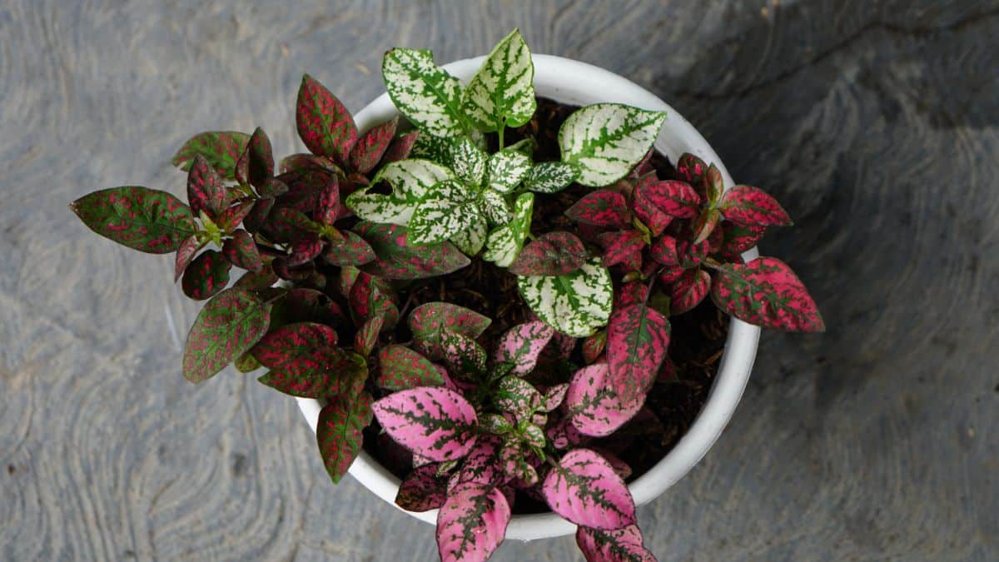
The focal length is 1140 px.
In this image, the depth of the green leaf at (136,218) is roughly 395 mm.
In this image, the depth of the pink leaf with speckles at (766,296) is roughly 405 mm.
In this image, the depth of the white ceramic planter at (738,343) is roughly 452 mm.
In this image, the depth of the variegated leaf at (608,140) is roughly 417 mm.
